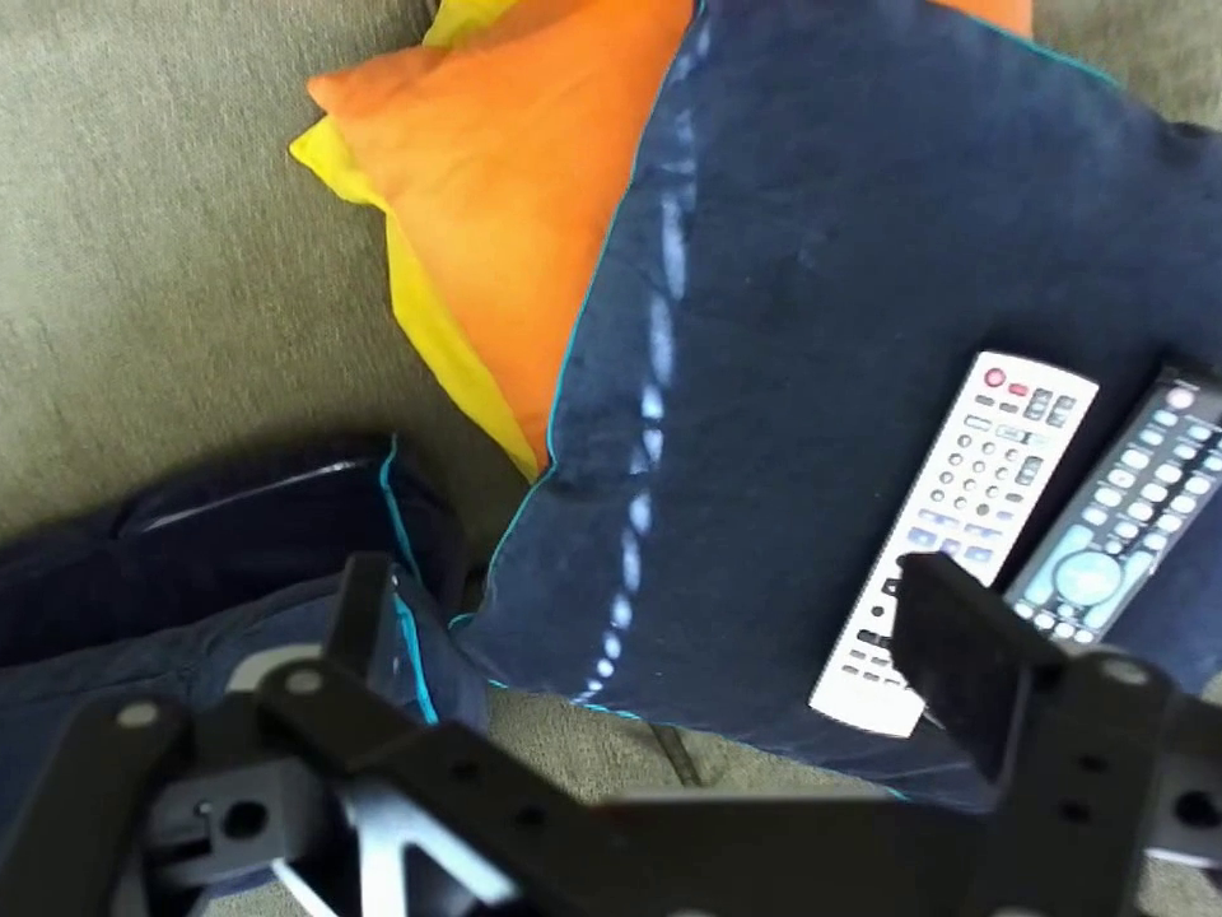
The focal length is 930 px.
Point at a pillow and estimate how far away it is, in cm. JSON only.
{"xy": [877, 231], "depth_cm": 41.3}
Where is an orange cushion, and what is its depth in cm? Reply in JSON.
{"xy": [493, 122], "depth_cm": 51.7}
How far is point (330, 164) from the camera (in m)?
0.640
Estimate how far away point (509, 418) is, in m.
0.674
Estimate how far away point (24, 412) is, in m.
0.694
